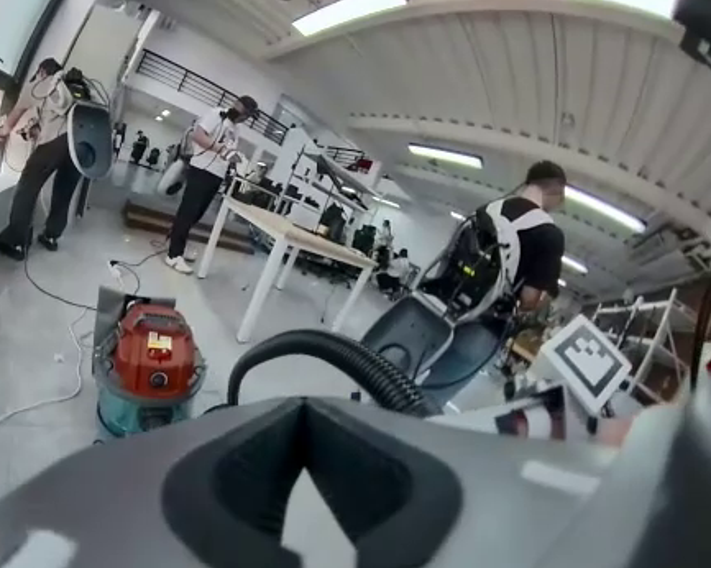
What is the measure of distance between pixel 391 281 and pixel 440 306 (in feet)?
15.18

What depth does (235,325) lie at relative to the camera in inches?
59.29

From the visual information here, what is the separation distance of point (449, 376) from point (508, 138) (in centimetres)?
301.3

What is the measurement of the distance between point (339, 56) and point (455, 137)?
176.1 centimetres

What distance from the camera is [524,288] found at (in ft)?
2.95

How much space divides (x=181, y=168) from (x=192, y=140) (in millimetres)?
344

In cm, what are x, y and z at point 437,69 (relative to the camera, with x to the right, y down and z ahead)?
(95.7, -216.0, 209.0)

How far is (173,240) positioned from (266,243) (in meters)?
2.17

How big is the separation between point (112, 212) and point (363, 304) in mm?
3607

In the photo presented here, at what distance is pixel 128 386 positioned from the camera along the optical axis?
40.1cm

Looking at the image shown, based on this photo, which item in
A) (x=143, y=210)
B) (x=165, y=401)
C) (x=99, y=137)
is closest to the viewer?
(x=165, y=401)

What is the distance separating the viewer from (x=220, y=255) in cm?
263.3

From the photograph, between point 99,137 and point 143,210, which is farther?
point 143,210

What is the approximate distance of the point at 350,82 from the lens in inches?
111.68

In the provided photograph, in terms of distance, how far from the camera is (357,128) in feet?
12.96

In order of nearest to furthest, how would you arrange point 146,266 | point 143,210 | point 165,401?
1. point 165,401
2. point 146,266
3. point 143,210

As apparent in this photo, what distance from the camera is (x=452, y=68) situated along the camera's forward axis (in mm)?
1984

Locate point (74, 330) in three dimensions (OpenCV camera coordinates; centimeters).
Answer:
(-120.5, 22.9, 65.1)

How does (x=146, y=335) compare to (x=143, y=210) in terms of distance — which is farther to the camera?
(x=143, y=210)

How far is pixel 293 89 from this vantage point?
3100 millimetres

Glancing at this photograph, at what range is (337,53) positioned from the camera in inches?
89.26

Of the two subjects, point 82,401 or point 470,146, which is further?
point 470,146

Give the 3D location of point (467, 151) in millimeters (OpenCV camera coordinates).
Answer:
(1733, -1925, 3428)
